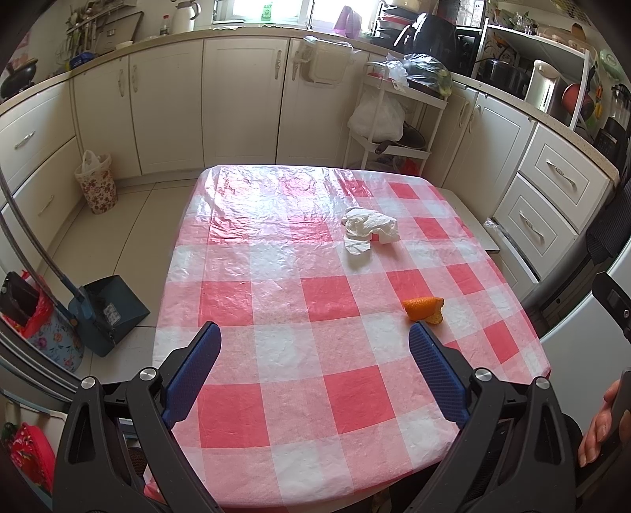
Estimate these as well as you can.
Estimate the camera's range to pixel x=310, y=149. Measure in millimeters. The depth is 1122 millimeters.
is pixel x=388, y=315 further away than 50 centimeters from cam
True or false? False
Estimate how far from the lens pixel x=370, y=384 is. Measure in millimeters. Roughly 196 millimeters.
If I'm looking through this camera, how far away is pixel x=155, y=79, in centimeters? Approximately 67.4 centimeters.
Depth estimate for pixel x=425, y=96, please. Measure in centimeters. I'd estimate 76.0 centimeters.
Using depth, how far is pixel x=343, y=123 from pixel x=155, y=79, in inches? Estimated: 36.2 inches.
